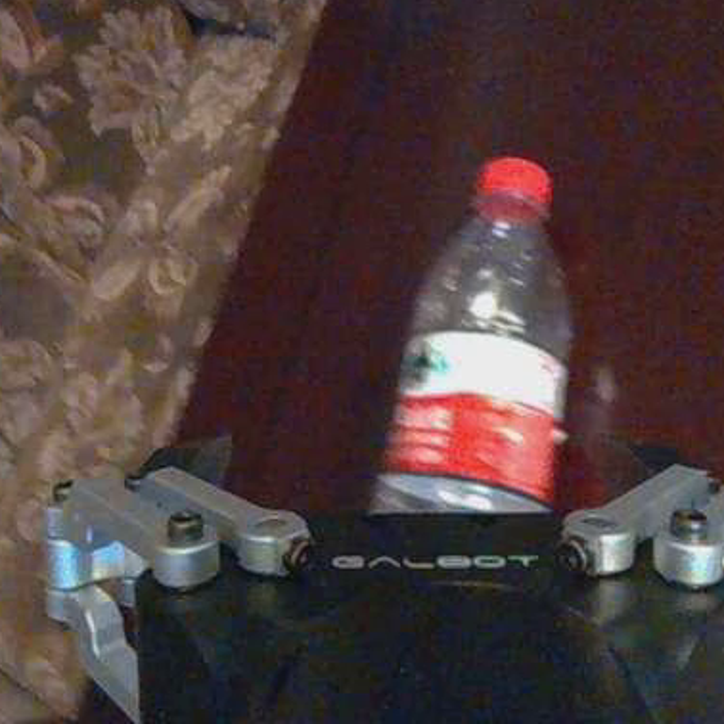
> Measure the red label at 481,437 for me, longest side. Measure in metres. Answer in a sentence.
That's around 0.062 metres.
> Before I pick it up, is the red label at 481,437 wider than 0.01 metres? (yes/no)
Yes.
> how far away is the red label at 481,437 from the camera in this shot
Measure in metres. Tell me briefly.
Close to 0.276 metres.
